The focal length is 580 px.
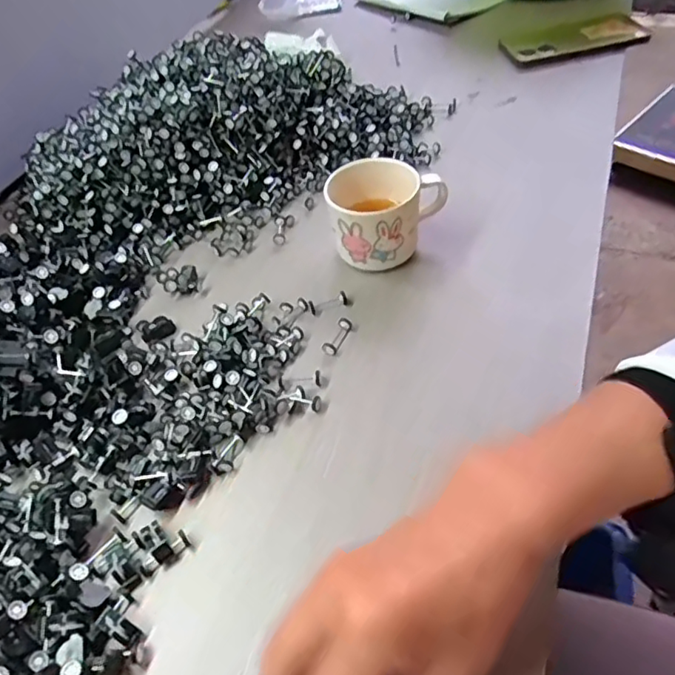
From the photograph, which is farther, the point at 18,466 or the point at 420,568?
the point at 18,466

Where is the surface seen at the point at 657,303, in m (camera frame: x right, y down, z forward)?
(0.738, -0.078, 1.348)

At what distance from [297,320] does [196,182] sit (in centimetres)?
18.5

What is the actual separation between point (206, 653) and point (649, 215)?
1583 mm

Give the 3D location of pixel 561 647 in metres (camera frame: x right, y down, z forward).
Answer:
(0.192, 0.266, 0.502)

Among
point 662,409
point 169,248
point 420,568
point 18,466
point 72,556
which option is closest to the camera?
point 420,568

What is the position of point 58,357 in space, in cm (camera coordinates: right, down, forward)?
(-19.9, 1.5, 41.7)

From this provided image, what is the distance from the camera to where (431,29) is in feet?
2.418

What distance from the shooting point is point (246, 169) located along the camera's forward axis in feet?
1.802

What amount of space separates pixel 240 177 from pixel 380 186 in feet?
0.471

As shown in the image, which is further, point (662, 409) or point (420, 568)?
point (662, 409)

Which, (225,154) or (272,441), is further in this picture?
(225,154)

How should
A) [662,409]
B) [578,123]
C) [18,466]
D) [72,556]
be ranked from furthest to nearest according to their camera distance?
1. [578,123]
2. [18,466]
3. [72,556]
4. [662,409]

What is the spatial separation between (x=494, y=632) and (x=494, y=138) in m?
0.578

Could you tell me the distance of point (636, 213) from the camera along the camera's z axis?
59.74 inches

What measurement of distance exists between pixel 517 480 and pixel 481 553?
0.042 meters

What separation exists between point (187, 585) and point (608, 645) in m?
0.374

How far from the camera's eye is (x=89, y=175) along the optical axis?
20.32 inches

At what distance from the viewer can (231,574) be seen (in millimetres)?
326

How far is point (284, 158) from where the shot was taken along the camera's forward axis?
0.569 metres

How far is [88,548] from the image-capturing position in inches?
13.85

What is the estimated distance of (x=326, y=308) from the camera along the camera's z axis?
1.504 feet

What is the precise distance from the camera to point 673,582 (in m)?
0.279
